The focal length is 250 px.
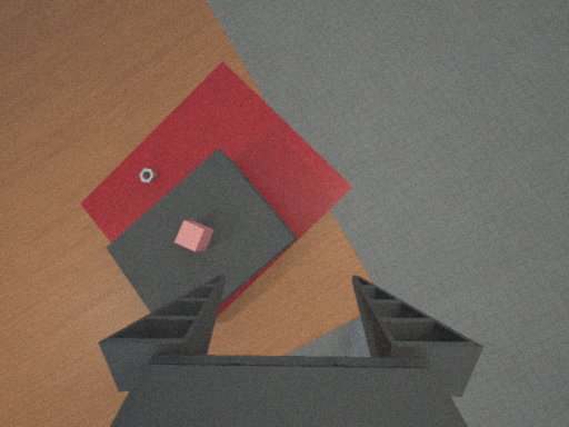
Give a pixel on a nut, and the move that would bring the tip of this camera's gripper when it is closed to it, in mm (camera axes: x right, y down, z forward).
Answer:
[146,174], offset (-277, -114, 362)

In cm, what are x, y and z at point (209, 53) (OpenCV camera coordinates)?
(-15.2, -32.4, 51.4)

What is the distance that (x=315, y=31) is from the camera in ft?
4.215

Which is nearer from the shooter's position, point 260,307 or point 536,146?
point 260,307

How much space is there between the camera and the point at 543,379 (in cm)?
102.5

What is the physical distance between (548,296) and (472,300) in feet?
0.955

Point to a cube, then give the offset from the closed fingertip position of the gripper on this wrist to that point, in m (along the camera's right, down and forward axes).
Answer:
(193, 236), offset (-0.135, -0.002, 0.230)

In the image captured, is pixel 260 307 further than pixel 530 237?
No

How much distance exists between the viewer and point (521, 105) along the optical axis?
1.128 meters

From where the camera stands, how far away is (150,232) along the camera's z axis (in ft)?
1.369

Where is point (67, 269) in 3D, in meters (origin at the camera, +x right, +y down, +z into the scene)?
(-0.440, 0.114, 0.513)

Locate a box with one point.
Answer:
(227, 247)

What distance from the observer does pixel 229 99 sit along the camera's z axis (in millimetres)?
499

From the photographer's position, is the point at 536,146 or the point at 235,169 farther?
the point at 536,146

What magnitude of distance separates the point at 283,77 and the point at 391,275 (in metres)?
1.092

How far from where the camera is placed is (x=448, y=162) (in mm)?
1146

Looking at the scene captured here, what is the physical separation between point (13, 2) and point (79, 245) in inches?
23.74

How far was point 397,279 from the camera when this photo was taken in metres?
1.130

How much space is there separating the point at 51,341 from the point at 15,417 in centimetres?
16.2

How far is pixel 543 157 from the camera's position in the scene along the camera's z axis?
1097 mm
